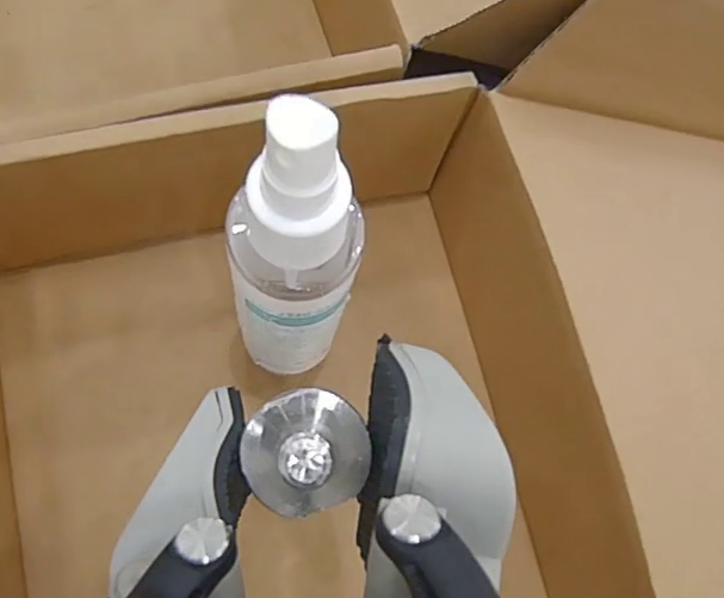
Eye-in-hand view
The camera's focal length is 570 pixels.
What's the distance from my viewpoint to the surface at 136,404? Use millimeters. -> 231 mm
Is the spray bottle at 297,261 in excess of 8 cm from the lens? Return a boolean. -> true
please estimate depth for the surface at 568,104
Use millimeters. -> 243 mm
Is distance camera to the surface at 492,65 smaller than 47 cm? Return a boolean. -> true
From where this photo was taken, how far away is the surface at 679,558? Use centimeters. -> 17.5 cm
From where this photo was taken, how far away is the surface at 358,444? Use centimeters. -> 10.7 cm
